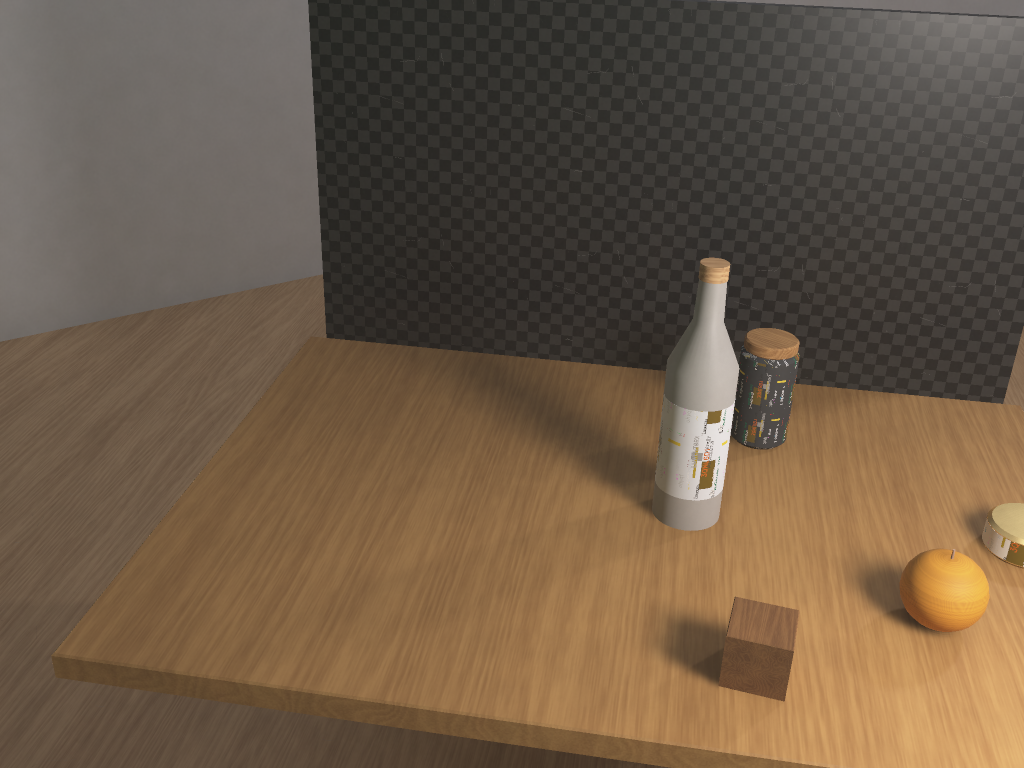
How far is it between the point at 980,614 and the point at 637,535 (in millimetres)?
351

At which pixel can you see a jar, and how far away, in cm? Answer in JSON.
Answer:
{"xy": [765, 388], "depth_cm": 132.3}

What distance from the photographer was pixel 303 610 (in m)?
1.063

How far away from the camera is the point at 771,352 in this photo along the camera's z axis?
4.277ft

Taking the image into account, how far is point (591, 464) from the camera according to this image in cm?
132.4

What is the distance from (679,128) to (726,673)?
2.668 ft

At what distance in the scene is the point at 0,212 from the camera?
9.400 feet

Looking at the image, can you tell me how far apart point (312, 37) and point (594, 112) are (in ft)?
1.354

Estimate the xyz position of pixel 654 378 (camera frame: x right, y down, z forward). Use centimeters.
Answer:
(20.2, -0.8, 153.8)

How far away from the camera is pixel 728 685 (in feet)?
3.215

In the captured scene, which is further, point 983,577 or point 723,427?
point 723,427

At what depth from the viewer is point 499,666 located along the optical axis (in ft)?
3.280

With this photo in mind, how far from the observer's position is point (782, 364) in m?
1.309

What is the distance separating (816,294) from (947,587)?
0.645 meters

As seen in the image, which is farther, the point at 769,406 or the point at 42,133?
the point at 42,133

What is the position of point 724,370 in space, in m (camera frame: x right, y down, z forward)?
(0.220, -0.014, 1.123)

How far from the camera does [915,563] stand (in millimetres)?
1054

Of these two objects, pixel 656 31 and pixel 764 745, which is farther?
pixel 656 31
